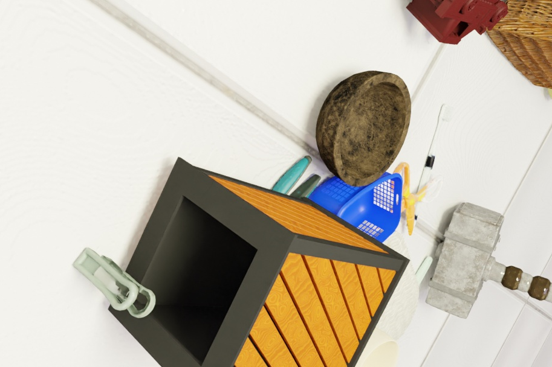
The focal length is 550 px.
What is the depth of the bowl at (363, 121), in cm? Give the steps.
Edges: (363, 72), (363, 186)
Actual span across the view: about 12.0 cm
Span in pixels = 186 - 72 = 114 px
Depth = focal length * actual span / span in pixels = 550 * 12.0 / 114 = 57.9 cm
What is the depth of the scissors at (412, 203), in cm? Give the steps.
Edges: (437, 180), (408, 235)
Actual span across the view: about 8.6 cm
Span in pixels = sqrt((437 - 408)^2 + (235 - 180)^2) = 62 px
Depth = focal length * actual span / span in pixels = 550 * 8.6 / 62 = 76.3 cm
